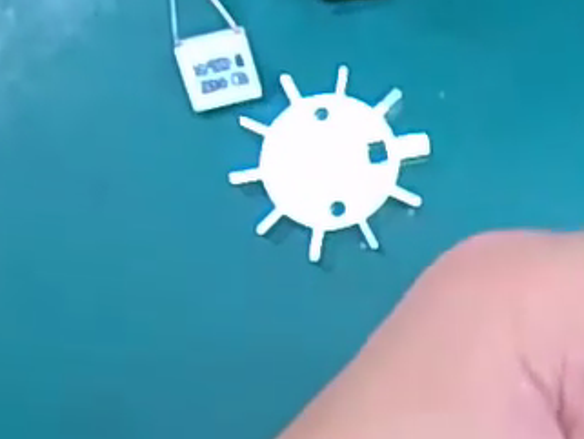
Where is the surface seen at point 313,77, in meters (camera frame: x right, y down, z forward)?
(0.005, -0.031, 0.242)

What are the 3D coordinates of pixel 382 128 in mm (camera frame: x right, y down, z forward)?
(19, -20, 237)

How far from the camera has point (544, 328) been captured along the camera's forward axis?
124mm

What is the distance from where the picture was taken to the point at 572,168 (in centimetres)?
23.7

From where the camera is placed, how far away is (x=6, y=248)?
25.6 centimetres

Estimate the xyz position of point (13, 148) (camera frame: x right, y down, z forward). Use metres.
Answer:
(-0.062, -0.016, 0.256)

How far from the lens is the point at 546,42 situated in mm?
241

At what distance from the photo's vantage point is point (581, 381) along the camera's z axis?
125 millimetres

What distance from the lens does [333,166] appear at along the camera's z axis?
0.24 meters

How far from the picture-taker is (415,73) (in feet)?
0.79

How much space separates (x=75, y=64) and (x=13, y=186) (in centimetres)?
3.0

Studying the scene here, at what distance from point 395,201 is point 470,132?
23 millimetres

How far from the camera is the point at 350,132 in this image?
23.7 cm

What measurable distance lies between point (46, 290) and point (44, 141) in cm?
3.3

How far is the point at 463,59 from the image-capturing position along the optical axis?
242mm

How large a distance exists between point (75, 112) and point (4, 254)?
3.5cm

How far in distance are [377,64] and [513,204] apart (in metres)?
0.04

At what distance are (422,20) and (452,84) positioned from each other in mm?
16
